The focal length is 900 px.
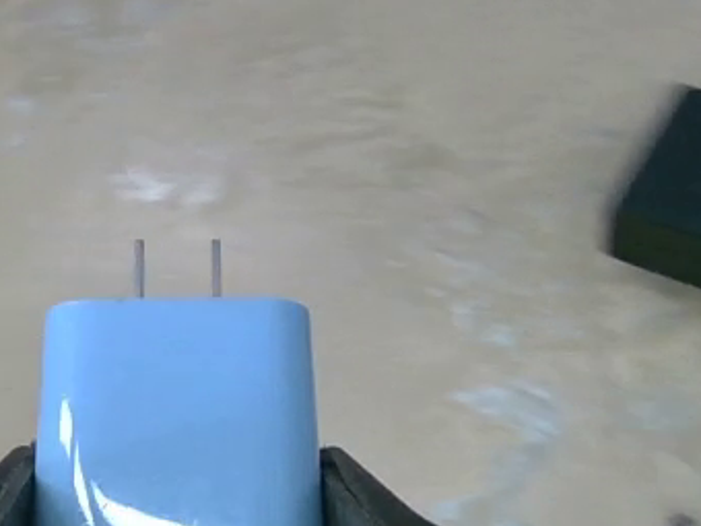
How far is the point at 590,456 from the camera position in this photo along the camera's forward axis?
0.934 ft

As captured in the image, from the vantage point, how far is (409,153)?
32.1 cm

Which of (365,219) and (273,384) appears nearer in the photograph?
(273,384)

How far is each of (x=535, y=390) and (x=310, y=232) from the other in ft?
0.304

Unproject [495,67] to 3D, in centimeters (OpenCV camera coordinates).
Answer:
(4.8, -6.7, 32.2)

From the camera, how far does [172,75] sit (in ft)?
1.150

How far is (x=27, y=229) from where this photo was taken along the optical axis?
13.70 inches

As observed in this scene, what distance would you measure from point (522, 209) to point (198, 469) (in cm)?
20.7

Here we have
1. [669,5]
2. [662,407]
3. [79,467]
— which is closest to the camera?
[79,467]

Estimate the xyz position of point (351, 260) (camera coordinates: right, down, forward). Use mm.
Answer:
(-1, -1, 316)

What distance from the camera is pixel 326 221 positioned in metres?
0.322

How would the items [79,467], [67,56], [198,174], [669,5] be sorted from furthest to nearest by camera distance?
[67,56] → [198,174] → [669,5] → [79,467]

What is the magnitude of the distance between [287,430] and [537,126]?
211 mm

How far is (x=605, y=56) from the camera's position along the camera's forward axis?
316 mm

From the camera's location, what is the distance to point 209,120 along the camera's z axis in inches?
13.46

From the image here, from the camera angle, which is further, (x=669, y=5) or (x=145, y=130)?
(x=145, y=130)

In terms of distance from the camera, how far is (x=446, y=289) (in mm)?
307

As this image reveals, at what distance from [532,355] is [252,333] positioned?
0.592 feet

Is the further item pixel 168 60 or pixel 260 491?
pixel 168 60

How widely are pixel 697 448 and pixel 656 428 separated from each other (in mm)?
12

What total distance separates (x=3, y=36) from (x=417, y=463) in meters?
0.251

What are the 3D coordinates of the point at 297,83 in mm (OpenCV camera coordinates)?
(-21, -66, 338)

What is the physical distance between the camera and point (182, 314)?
0.425 feet
